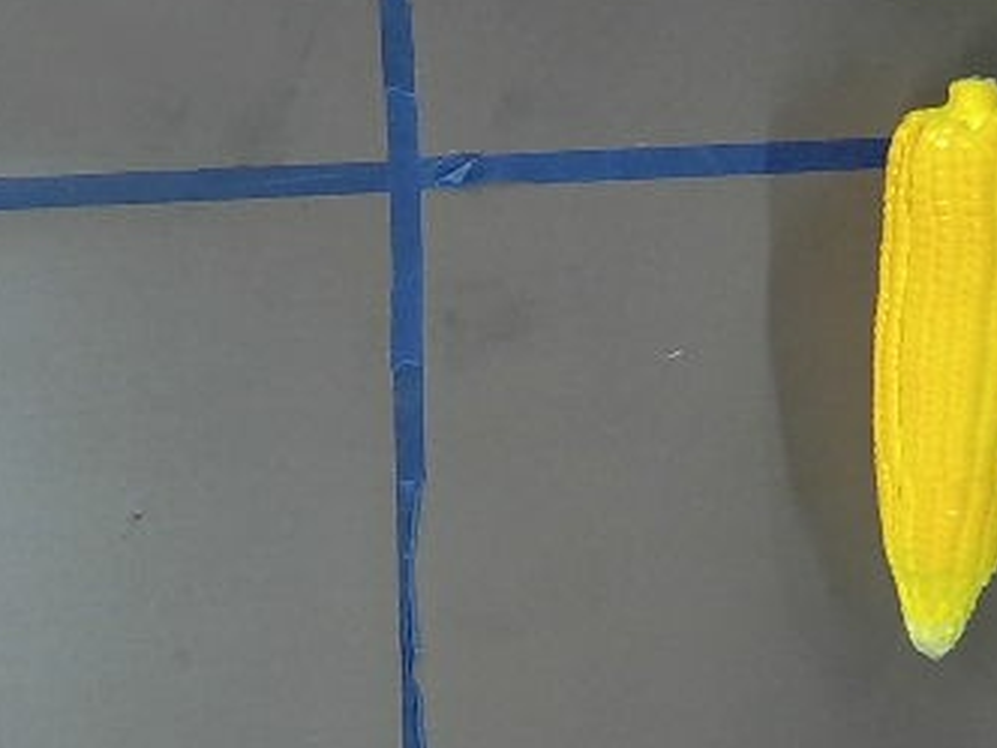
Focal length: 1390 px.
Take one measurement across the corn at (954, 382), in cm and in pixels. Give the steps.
Real size ~ 18.9 cm
Edge pixels: (934, 656), (978, 78)
Size in pixels = sqrt((978 - 934)**2 + (656 - 78)**2) = 580 px
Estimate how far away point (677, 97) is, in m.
0.445
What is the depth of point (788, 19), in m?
0.440
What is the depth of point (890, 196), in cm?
43.4
